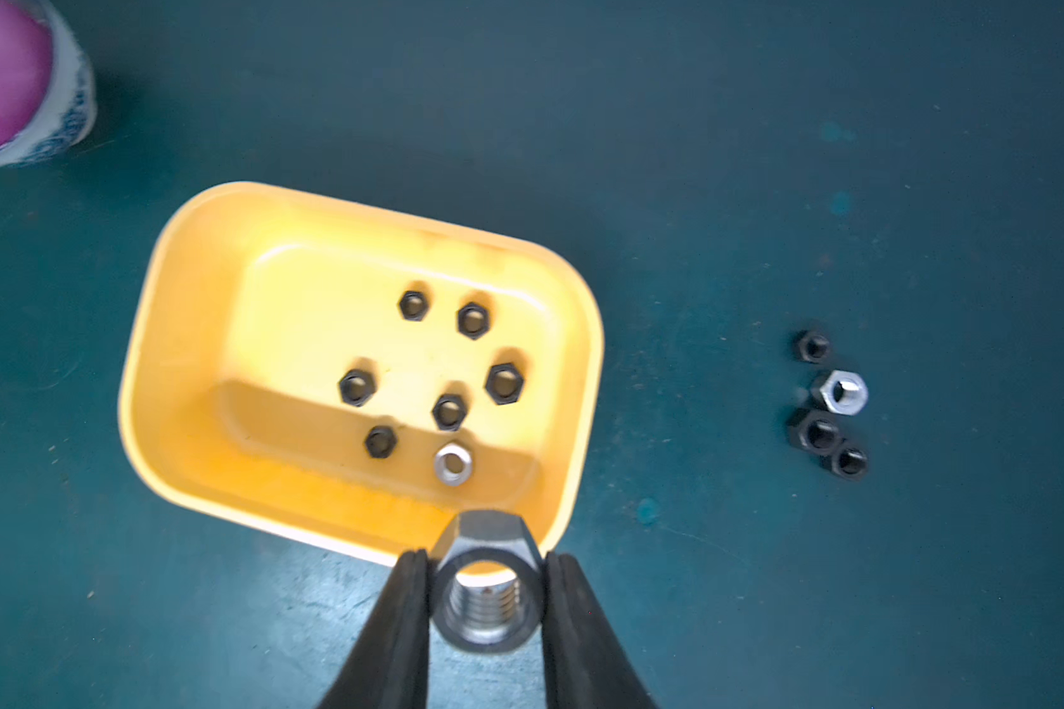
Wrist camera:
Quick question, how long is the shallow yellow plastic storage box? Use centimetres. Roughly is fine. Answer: 24 cm
